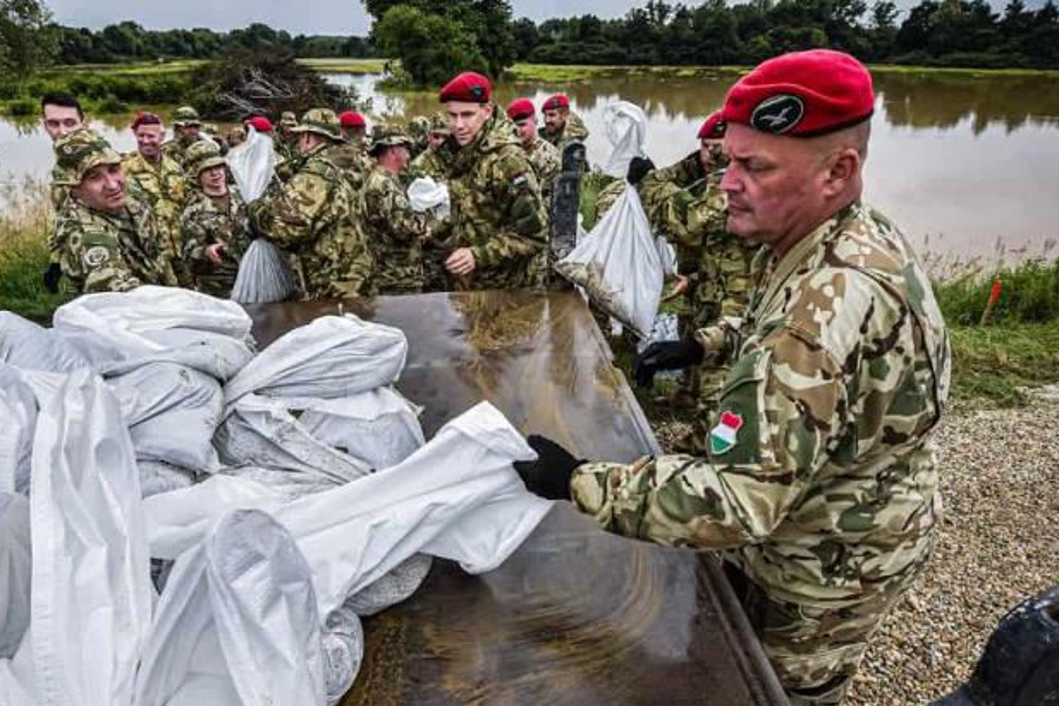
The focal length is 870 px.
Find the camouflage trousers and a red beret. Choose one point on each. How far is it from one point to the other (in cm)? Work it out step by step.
Camouflage trousers: at (817, 641), depth ≈ 168.5 cm
Red beret: at (803, 95), depth ≈ 132.2 cm
Offset across the image ≈ 96.2 cm
Depth offset = 168.5 - 132.2 = 36.3 cm
Total distance = √(offset across the image² + depth offset²) = √(96.2² + 36.3²) = 102.8 cm
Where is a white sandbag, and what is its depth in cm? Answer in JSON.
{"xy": [86, 569], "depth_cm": 117.6}
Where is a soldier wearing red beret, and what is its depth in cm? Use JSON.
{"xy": [798, 395], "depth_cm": 131.5}
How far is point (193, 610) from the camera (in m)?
1.164
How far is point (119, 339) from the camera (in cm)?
176.2
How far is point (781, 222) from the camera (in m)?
1.462
